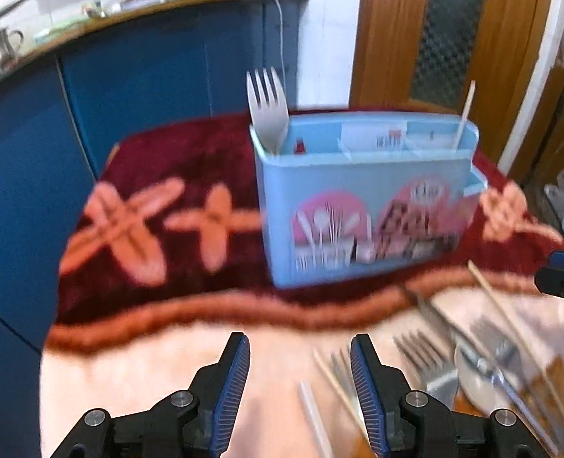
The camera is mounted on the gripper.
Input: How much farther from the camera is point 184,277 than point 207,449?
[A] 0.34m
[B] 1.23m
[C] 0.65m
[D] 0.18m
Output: D
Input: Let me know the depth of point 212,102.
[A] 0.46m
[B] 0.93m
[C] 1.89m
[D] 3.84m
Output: B
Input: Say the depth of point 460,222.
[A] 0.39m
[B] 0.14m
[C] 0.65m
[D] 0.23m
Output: D
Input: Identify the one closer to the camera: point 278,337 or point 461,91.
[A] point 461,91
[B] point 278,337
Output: B
